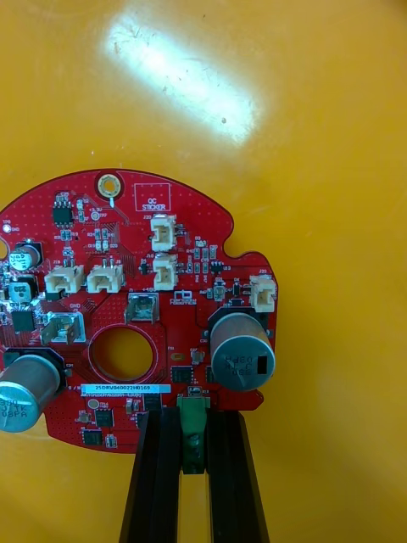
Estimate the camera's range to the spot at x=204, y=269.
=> 9.4 cm
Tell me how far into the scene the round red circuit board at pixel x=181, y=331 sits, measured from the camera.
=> 9.8 cm
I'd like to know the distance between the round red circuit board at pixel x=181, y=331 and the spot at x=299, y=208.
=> 5.3 cm
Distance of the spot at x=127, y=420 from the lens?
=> 10.5 cm
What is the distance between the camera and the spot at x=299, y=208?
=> 10.5 cm
